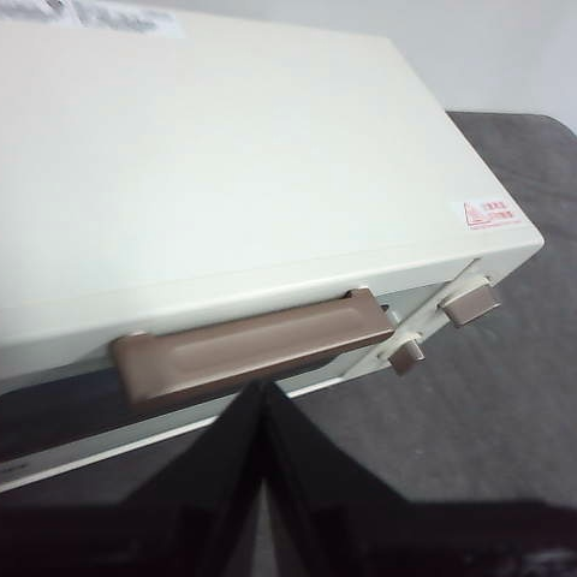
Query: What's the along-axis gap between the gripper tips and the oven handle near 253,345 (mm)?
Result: 103mm or so.
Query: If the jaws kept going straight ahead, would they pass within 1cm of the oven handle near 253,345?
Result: no
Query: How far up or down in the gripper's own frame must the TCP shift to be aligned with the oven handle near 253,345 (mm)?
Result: Shift 32mm down.
